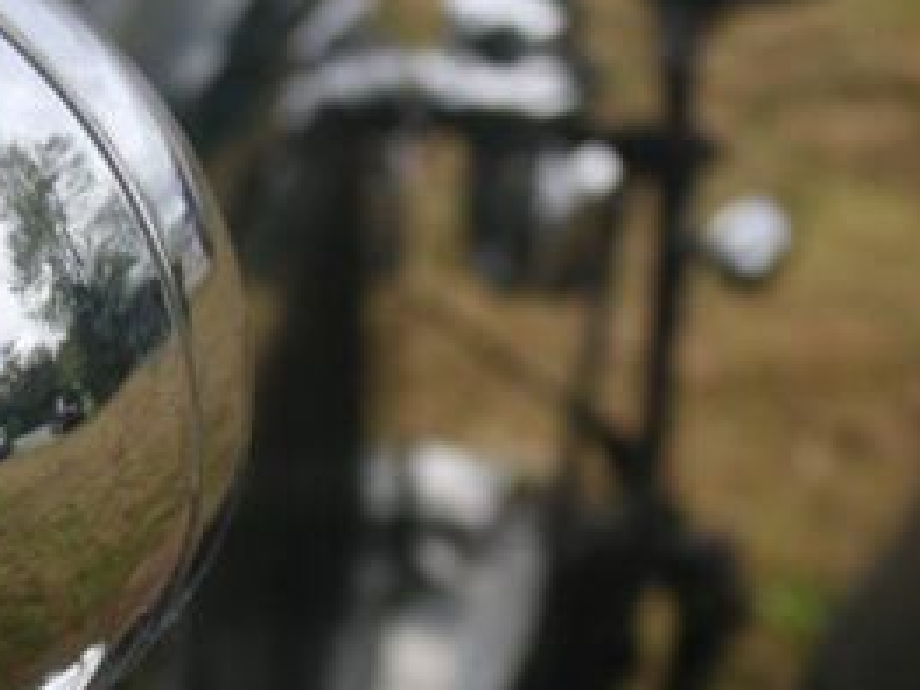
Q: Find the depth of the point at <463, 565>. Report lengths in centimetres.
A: 168.6 cm
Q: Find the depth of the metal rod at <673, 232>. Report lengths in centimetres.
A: 152.7 cm
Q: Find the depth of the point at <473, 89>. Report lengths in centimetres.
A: 147.0 cm
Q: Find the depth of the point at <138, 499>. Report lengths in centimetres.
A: 59.0 cm
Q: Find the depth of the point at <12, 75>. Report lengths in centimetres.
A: 58.1 cm
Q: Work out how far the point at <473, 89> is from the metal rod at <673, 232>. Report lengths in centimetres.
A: 10.8 cm
